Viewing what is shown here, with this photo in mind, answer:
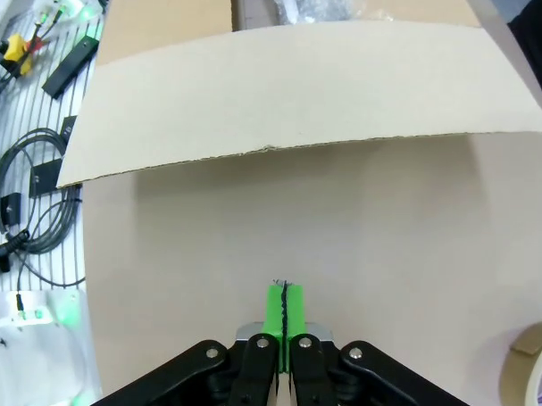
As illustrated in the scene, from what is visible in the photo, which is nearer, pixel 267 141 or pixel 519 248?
pixel 267 141

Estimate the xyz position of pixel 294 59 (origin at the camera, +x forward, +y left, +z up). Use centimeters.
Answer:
(20.7, -1.6, 9.8)

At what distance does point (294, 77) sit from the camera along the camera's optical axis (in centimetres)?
20.1

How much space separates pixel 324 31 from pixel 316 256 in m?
0.191

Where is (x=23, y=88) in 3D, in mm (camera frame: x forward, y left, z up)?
(562, 574, 273)

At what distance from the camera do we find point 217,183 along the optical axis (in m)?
0.313

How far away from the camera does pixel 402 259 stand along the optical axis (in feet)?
0.929

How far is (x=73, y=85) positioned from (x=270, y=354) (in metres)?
0.671

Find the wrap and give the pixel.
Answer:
(313,3)

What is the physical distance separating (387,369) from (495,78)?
0.754ft

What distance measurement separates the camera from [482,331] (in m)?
0.258

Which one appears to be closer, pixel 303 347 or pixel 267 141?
pixel 303 347

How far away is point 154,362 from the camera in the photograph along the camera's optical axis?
27.8cm

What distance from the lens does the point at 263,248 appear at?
0.970ft

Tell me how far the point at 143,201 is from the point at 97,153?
5.23 inches

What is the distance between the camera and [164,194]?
31.5 cm

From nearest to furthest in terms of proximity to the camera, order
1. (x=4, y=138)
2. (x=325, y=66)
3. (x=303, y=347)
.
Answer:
(x=303, y=347), (x=325, y=66), (x=4, y=138)

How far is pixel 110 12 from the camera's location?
24.9 cm
